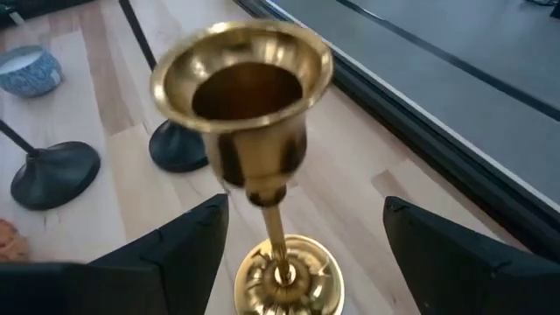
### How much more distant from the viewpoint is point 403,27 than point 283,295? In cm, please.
159.2 cm

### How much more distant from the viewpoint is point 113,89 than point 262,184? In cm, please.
26.3 cm

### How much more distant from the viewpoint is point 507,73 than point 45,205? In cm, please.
117.5 cm

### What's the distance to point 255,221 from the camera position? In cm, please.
20.0 cm

